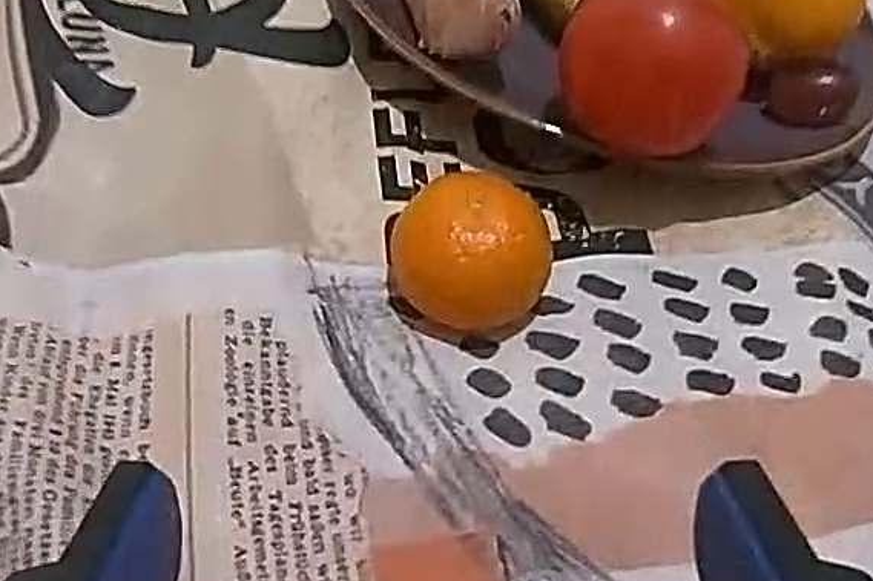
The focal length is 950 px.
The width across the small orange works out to 39 millimetres.
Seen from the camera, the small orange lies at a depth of 209 millimetres.
